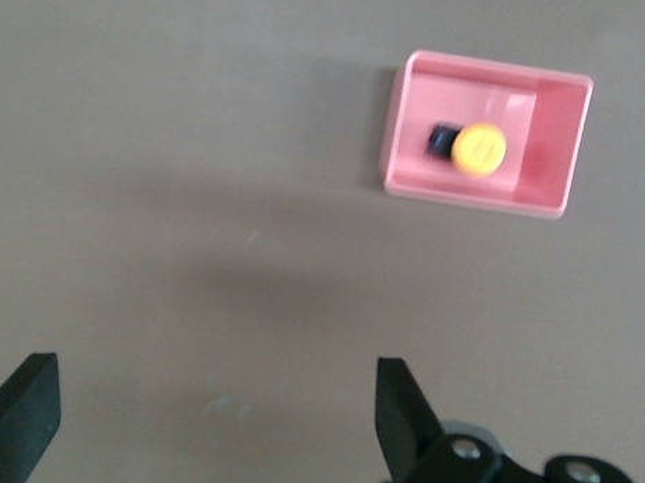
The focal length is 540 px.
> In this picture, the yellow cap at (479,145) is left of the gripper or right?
Right.
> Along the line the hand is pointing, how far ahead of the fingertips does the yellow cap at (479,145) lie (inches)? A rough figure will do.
About 10 inches.
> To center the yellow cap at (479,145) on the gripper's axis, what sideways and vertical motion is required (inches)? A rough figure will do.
7 inches right, then 2 inches up.
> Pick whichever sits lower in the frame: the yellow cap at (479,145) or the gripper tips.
The gripper tips.
